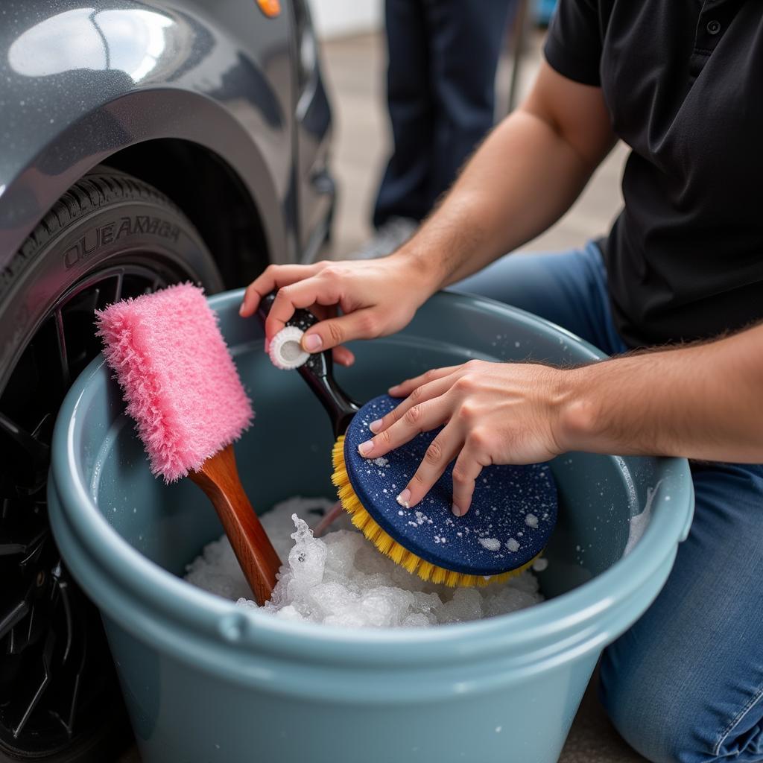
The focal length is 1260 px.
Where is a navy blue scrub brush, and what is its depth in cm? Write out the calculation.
Pixel: (432, 521)
Endpoints: (258, 313), (526, 567)
Span in pixels = √((526 - 258)² + (567 - 313)²) = 369 px
Physical span ≈ 32.9 cm
Depth = focal length · physical span / span in pixels = 1260 · 32.9 / 369 = 112.3 cm
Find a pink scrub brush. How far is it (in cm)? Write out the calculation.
Pixel: (190, 407)
Endpoints: (141, 297), (267, 597)
Span in pixels = √((267 - 141)² + (597 - 297)²) = 325 px
Physical span ≈ 30.1 cm
Depth = focal length · physical span / span in pixels = 1260 · 30.1 / 325 = 116.7 cm
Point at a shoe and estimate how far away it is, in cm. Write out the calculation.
Pixel: (387, 238)
Endpoints: (350, 258), (416, 220)
Span in pixels = √((416 - 350)² + (258 - 220)²) = 76 px
Physical span ≈ 13.8 cm
Depth = focal length · physical span / span in pixels = 1260 · 13.8 / 76 = 228.8 cm
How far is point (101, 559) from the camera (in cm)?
93.4
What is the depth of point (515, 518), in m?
1.16
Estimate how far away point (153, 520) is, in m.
1.23
